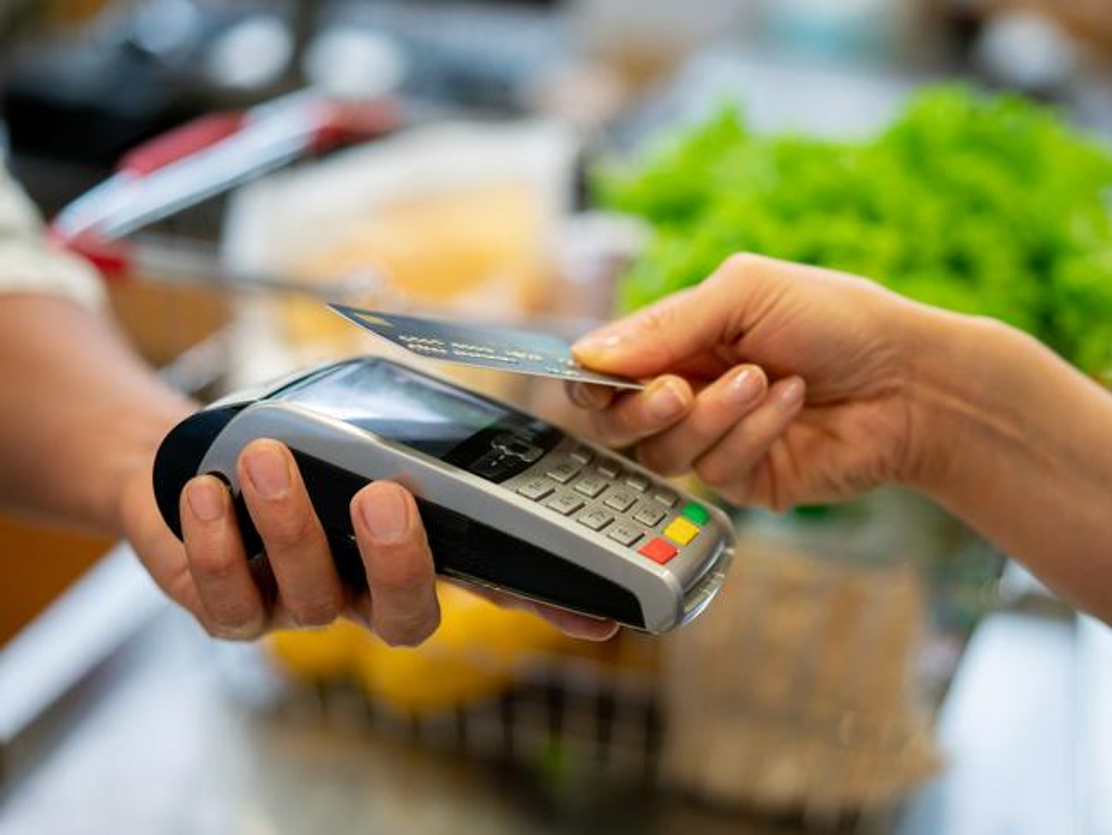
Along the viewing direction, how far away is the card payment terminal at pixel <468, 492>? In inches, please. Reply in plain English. From the viewpoint of this photo, the card payment terminal at pixel <468, 492> is 19.0 in away.
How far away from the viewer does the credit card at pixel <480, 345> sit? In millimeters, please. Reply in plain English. In camera coordinates, the credit card at pixel <480, 345> has a depth of 497 mm.
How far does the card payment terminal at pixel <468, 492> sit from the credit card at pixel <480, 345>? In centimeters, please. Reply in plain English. The vector from the credit card at pixel <480, 345> to the card payment terminal at pixel <468, 492> has a length of 4.2 cm.
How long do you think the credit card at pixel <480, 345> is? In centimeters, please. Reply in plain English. Measured along its longest side, the credit card at pixel <480, 345> is about 8.7 cm.
